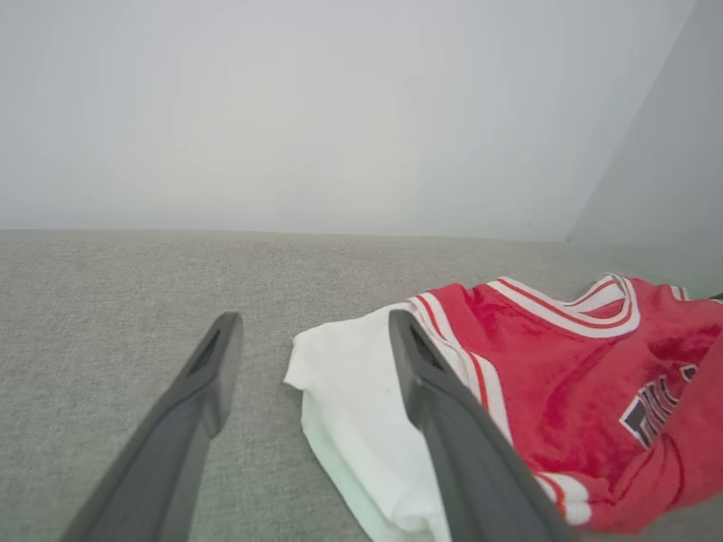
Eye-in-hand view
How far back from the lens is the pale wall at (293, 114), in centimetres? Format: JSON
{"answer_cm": 40.0}
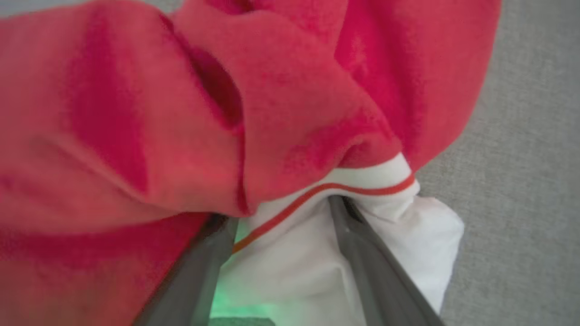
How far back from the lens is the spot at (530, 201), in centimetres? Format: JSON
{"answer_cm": 12.5}
